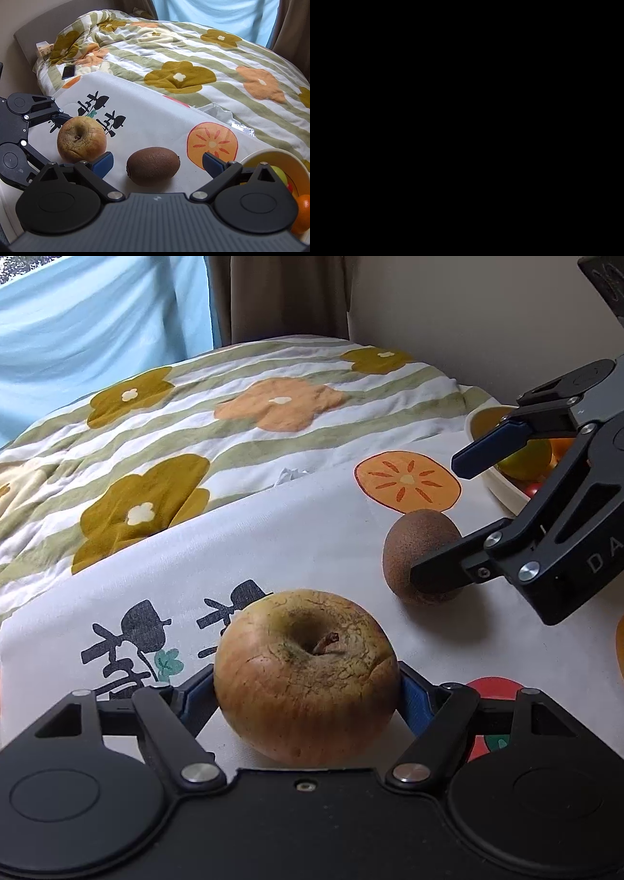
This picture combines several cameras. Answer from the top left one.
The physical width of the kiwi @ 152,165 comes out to 6.9cm.
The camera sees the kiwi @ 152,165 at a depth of 16.5cm.
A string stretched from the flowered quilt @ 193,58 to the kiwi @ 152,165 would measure 66.5cm.
